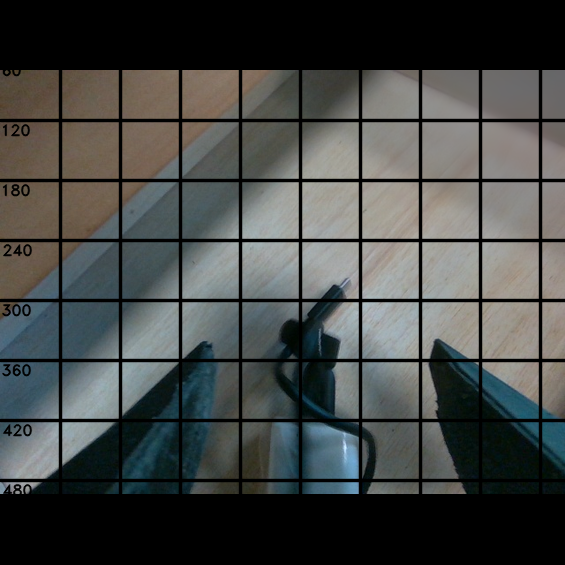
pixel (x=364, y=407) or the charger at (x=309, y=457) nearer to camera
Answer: charger at (x=309, y=457)
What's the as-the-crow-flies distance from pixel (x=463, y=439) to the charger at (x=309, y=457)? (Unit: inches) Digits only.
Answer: 2.5
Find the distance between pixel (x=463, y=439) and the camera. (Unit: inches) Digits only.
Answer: 3.2
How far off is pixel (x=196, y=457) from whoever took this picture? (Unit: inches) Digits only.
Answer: 3.6
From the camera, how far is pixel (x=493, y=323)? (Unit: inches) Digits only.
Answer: 6.8
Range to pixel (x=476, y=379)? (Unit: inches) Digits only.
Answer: 3.2
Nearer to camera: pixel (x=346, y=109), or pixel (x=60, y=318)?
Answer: pixel (x=60, y=318)
